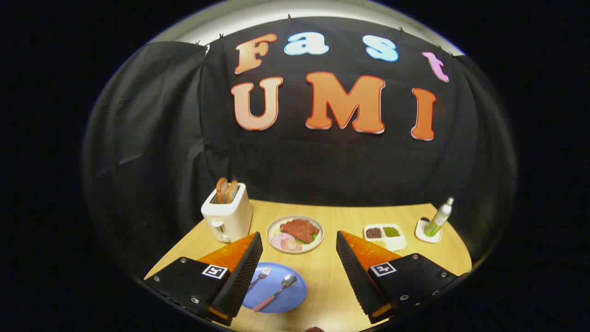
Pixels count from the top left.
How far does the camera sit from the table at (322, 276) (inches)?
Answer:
12.3 inches
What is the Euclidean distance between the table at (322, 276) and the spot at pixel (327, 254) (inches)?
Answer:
3.8 inches
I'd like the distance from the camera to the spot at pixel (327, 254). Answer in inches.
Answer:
15.6 inches
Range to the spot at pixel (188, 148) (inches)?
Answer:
28.6 inches
